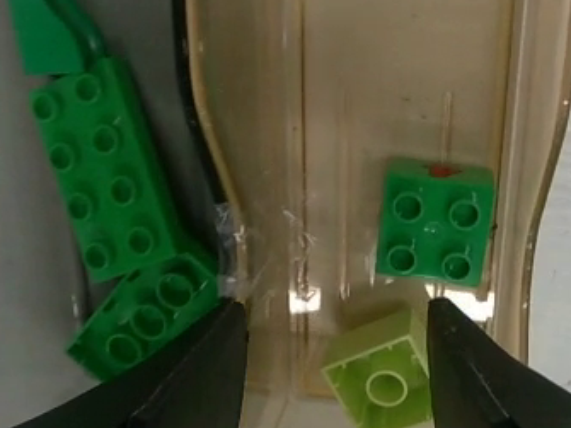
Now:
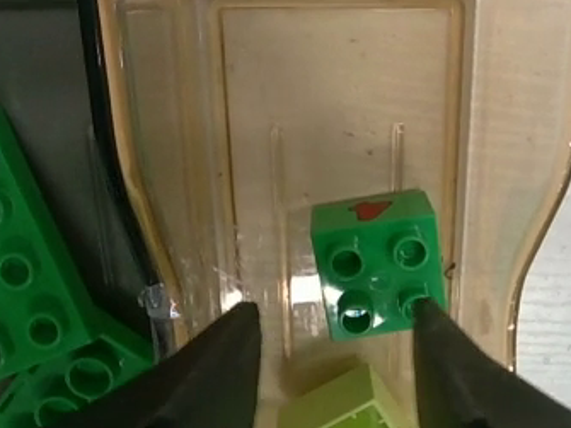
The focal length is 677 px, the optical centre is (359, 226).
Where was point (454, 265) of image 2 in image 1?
[496, 226]
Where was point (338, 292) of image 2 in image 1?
moved
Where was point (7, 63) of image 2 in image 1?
[133, 25]
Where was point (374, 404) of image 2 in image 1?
[408, 339]
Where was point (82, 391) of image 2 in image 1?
[169, 302]
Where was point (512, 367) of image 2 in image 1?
[548, 330]
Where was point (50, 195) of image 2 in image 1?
[157, 136]
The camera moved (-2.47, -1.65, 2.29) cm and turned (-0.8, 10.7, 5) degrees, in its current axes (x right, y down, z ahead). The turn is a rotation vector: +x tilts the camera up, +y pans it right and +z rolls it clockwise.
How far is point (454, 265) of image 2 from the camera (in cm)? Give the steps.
In image 1: (496, 226)
Lens distortion: small
With the camera's turn undone = (496, 226) rotated by (0.8, -10.7, -5) degrees = (367, 210)
Disparity in x = 367 − 454 = -87 px
Pixels from centre = 367 − 359 = 8 px
Depth = (focal length × move right − pixels from centre × move ahead) ÷ disparity = (677 × (-2.47) − 8 × 2.29) ÷ (-87) = (-1672.19 − 18.32) ÷ (-87) = -1690.51 ÷ (-87) = 19.4 cm
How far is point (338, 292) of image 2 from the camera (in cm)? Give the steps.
In image 1: it moved, so can't triangulate
Estimated depth ≈ 17.0 cm
